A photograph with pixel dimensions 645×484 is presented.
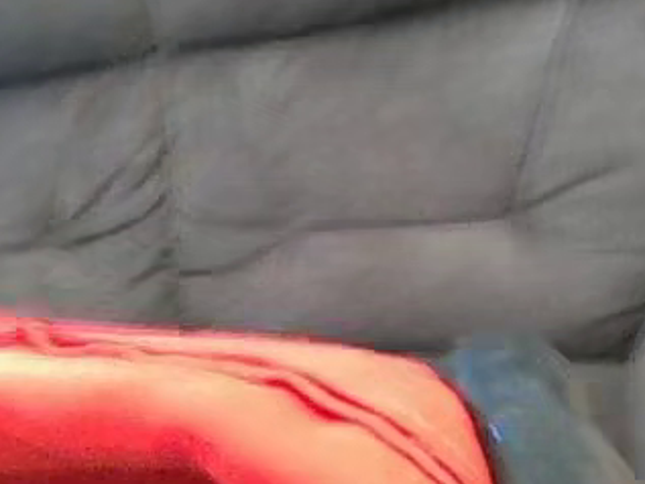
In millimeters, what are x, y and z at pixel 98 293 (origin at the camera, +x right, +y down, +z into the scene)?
(-247, 58, 900)

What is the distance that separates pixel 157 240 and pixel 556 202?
41.8cm

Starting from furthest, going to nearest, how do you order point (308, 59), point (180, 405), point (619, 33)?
point (308, 59) > point (619, 33) > point (180, 405)

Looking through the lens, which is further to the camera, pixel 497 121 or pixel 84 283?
pixel 84 283

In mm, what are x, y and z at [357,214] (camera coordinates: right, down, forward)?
(31, -25, 790)

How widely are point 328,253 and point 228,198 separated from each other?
0.122m

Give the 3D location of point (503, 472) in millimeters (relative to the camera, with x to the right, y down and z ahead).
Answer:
(14, 18, 64)

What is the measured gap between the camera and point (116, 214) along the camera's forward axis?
893mm

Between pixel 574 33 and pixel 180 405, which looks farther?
pixel 574 33

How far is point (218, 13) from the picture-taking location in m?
0.828

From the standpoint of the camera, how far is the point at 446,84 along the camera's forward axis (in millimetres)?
741

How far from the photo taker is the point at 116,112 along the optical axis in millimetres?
890

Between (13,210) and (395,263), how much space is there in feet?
1.451

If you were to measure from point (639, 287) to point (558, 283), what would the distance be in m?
0.066

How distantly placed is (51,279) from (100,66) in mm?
239

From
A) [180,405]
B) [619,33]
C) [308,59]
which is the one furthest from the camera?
[308,59]

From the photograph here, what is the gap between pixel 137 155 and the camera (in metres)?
0.884

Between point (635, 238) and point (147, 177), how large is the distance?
49.2cm

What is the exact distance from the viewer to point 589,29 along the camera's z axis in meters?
0.691

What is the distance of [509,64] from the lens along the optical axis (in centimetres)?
71.7

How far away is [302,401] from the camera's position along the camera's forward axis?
0.063 metres

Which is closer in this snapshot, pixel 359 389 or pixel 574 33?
pixel 359 389

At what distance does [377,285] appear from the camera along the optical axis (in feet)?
2.556
